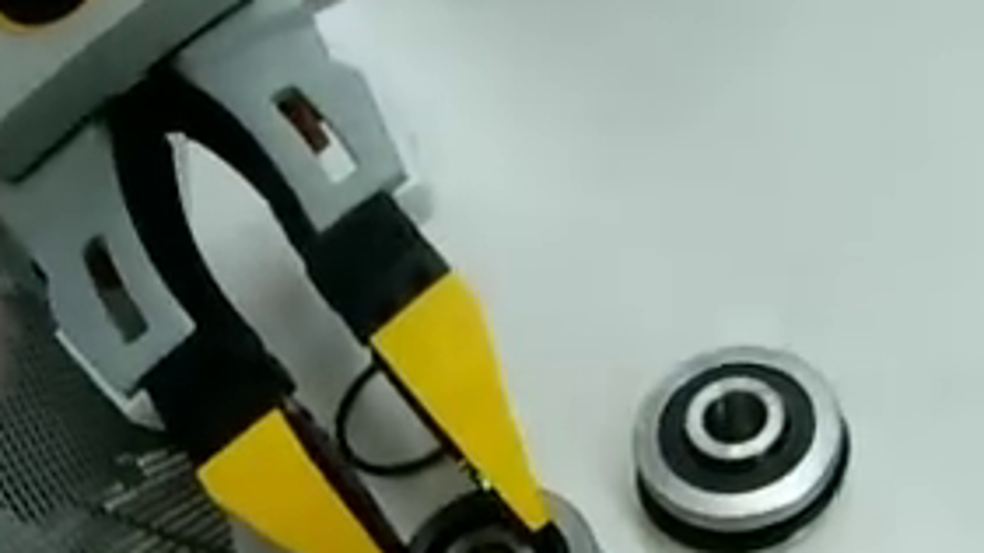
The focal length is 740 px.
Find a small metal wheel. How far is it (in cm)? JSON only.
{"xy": [740, 439], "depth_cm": 13.9}
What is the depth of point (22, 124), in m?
0.117
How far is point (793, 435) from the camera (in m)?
0.135
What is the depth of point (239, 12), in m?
0.143
